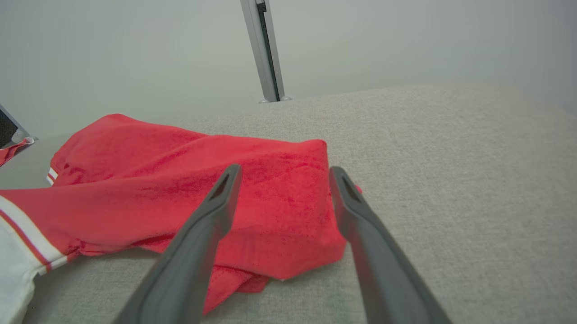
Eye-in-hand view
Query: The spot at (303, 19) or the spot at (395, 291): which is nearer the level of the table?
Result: spot at (303, 19)
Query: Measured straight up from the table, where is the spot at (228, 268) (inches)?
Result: 0.6
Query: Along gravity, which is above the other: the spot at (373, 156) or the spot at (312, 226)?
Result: spot at (312, 226)
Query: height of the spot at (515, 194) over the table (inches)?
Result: 0.0
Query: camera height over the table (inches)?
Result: 6.1
